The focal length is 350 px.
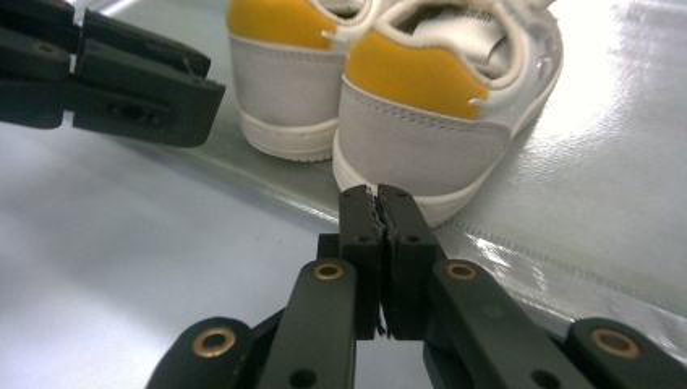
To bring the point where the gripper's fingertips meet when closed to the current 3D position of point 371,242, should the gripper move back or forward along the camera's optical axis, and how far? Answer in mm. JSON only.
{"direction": "back", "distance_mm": 38}

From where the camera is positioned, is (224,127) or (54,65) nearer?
(54,65)

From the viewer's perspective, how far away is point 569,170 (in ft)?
0.505

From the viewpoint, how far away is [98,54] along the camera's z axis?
110 millimetres

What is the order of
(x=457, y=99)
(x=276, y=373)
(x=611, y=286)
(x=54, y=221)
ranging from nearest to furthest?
(x=276, y=373) < (x=457, y=99) < (x=611, y=286) < (x=54, y=221)

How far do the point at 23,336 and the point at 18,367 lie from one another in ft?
0.035

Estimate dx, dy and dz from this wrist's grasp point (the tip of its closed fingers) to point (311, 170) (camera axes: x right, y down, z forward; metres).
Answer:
(-0.023, -0.019, 0.049)

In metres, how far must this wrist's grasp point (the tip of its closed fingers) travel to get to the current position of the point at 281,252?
0.045

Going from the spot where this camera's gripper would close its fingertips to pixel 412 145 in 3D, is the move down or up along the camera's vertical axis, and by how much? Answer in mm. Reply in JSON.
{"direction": "up", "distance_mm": 24}

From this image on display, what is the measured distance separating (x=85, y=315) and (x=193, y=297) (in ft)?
0.132

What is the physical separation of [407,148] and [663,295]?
10.4 centimetres

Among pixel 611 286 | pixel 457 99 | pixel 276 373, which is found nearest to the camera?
pixel 276 373

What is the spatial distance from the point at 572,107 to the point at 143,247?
212mm

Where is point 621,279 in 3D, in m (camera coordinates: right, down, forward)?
(0.100, 0.030, 0.125)

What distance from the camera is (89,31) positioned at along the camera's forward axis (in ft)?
0.415

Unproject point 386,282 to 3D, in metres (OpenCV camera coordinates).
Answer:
(0.010, 0.020, 0.079)

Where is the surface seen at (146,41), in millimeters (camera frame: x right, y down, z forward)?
(-75, -60, 135)

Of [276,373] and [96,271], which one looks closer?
[276,373]

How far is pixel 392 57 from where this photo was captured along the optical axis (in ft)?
0.324

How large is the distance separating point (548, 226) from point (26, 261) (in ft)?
0.696

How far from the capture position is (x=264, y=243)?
0.465ft

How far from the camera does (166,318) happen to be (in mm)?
127

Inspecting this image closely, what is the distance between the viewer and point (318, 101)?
0.139 metres

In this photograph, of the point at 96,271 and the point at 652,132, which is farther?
the point at 652,132

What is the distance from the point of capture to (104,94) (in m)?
0.114

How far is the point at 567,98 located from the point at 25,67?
22.4 centimetres

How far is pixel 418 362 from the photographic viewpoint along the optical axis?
114 mm
